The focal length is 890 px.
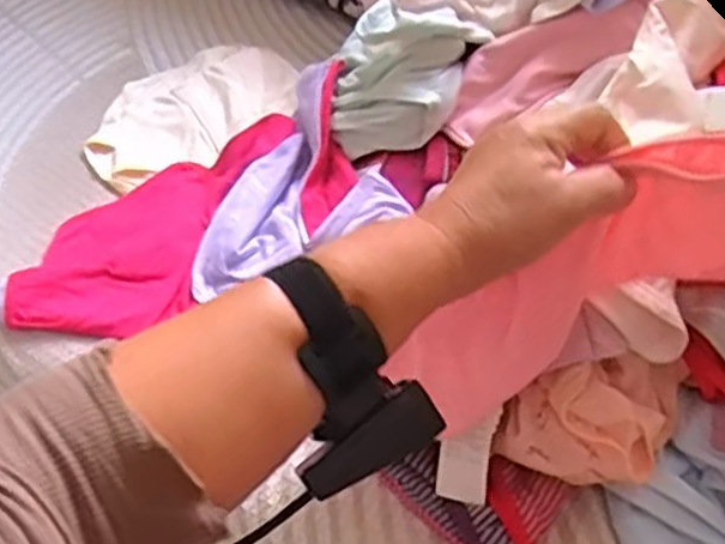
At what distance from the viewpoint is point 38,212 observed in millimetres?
751

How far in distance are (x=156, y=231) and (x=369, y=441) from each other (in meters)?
0.355

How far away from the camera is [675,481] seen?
0.567 meters

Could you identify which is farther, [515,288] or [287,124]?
[287,124]

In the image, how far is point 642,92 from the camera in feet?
1.886

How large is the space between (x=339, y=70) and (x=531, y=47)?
0.158m

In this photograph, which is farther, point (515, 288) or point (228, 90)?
point (228, 90)

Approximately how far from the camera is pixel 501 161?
0.409 meters

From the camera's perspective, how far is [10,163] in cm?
81.5

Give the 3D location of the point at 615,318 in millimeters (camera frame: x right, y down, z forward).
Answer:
(149, 27, 526)

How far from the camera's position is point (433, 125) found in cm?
69.1

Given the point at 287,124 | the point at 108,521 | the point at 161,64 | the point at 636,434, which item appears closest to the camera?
the point at 108,521

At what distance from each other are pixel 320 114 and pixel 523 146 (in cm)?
33.8

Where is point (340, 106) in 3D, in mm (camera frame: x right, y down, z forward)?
(-17, -133, 715)

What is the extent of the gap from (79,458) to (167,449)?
1.19 inches

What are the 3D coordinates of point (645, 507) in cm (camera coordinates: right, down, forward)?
(17.9, 14.9, 56.2)

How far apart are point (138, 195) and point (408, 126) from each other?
0.236 metres

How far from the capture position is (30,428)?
31.6 centimetres

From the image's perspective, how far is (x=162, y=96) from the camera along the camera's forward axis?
843 mm

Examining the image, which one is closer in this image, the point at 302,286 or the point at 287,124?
the point at 302,286

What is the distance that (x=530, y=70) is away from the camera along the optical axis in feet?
2.223

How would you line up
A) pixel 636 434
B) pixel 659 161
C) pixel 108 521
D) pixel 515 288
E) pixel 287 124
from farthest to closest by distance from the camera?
pixel 287 124
pixel 636 434
pixel 515 288
pixel 659 161
pixel 108 521

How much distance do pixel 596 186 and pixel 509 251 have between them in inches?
2.06
